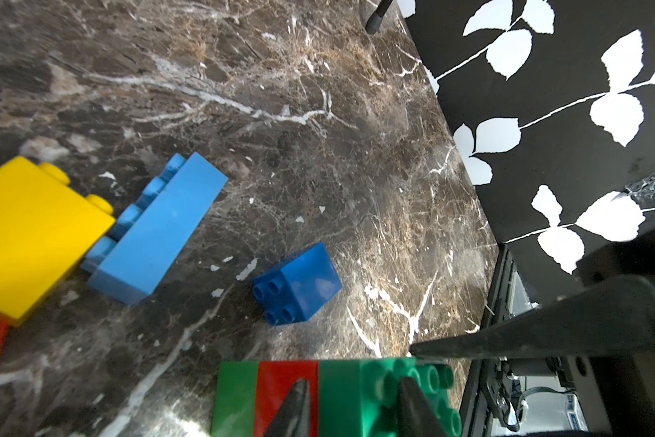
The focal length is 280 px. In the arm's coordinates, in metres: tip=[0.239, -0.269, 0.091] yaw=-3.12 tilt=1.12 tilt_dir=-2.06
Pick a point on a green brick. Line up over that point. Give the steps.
Green brick: pixel (234, 405)
Going straight down, the gripper lands at: (348, 390)
Gap right in the picture ~ -0.006 m
Gap up in the picture ~ -0.008 m
Picture right, in the arm's axes = (cos(yaw), sin(yaw)) = (cos(-3.12), sin(-3.12)) = (-1.000, -0.022)
Picture up, in the arm's axes = (-sin(yaw), cos(yaw)) = (0.022, -1.000)
Move = gap right * picture right + gap up * picture up = -0.006 * (-1.000, -0.022) + (-0.008) * (0.022, -1.000) = (0.006, 0.008) m
Goal = tip + move = (0.239, -0.269) + (0.006, 0.008) = (0.245, -0.261) m
Length of the move = sqrt(0.006**2 + 0.008**2) = 0.010 m
Lined up already (within 0.02 m)? 0.010 < 0.02, so yes
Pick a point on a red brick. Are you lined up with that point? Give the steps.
Red brick: pixel (283, 374)
Going straight down, the gripper lands at: (348, 390)
Gap right in the picture ~ -0.005 m
Gap up in the picture ~ 0.004 m
Picture right, in the arm's axes = (cos(yaw), sin(yaw)) = (cos(-3.12), sin(-3.12)) = (-1.000, -0.022)
Picture up, in the arm's axes = (-sin(yaw), cos(yaw)) = (0.022, -1.000)
Move = gap right * picture right + gap up * picture up = -0.005 * (-1.000, -0.022) + 0.004 * (0.022, -1.000) = (0.005, -0.004) m
Goal = tip + move = (0.239, -0.269) + (0.005, -0.004) = (0.244, -0.273) m
Length of the move = sqrt(0.005**2 + (-0.004)**2) = 0.006 m
Lined up (within 0.02 m)? 0.006 < 0.02, so yes
